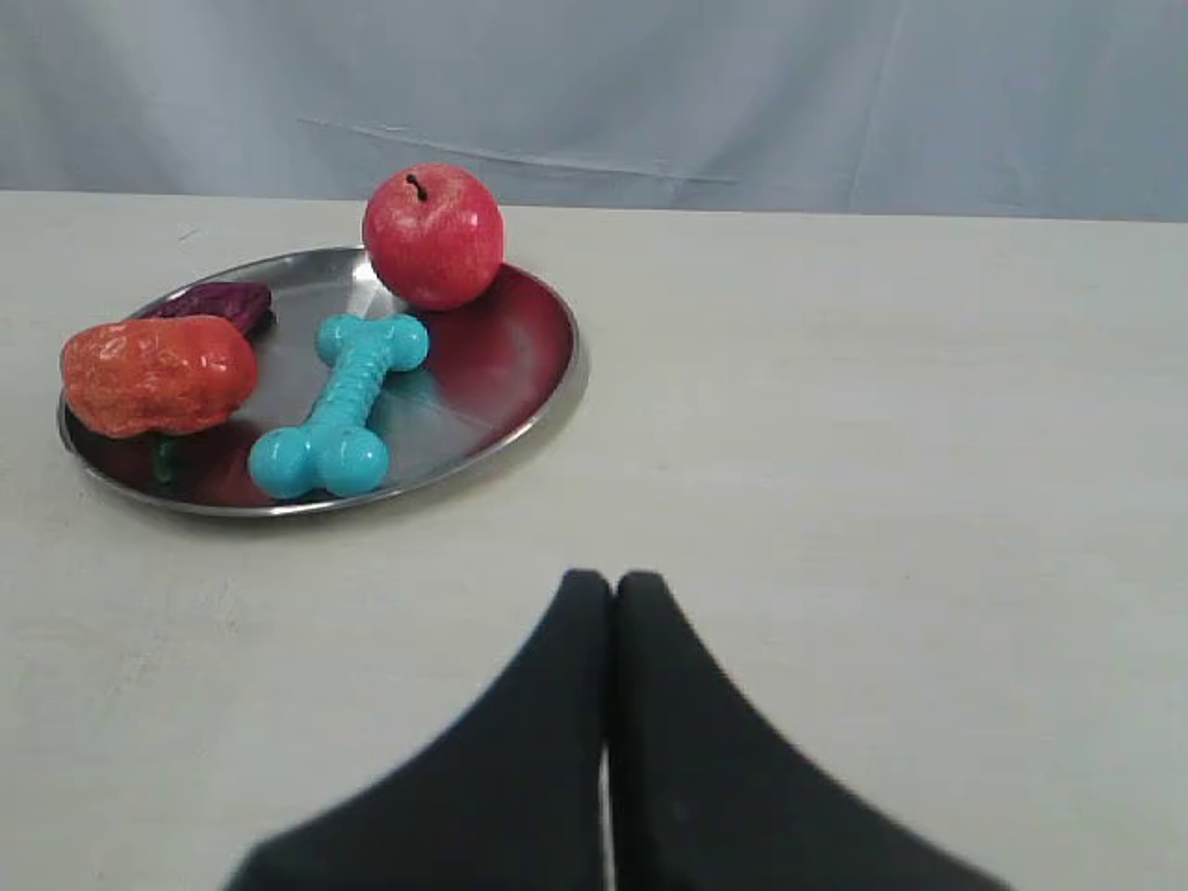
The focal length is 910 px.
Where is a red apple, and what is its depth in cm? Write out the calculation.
Location: (431, 236)
Edge pixels: (408, 170), (462, 304)
Size in pixels = √((462 − 408)² + (304 − 170)²) = 144 px
Physical size ≈ 8.2 cm
Depth = focal length × physical size / size in pixels = 910 × 8.2 / 144 = 51.8 cm
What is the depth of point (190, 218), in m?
0.700
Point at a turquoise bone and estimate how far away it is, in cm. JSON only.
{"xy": [346, 409], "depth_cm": 43.4}
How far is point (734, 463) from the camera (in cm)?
43.5
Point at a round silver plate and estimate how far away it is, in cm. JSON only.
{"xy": [516, 374], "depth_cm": 49.5}
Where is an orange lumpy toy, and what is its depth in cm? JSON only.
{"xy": [158, 374], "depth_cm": 40.8}
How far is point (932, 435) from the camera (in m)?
0.449
